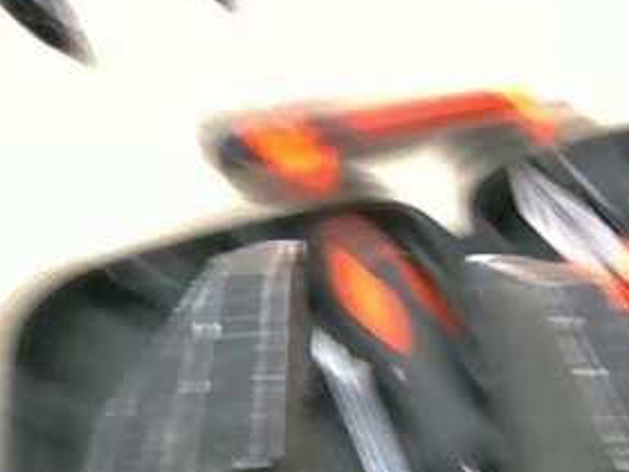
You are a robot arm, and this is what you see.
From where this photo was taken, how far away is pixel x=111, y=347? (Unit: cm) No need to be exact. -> Roughly 26 cm.
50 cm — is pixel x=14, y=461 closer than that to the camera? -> Yes.
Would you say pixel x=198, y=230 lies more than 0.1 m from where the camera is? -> Yes.
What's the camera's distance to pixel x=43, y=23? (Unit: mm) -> Roughly 301 mm.
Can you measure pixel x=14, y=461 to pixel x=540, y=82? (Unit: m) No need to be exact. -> Roughly 0.26 m.
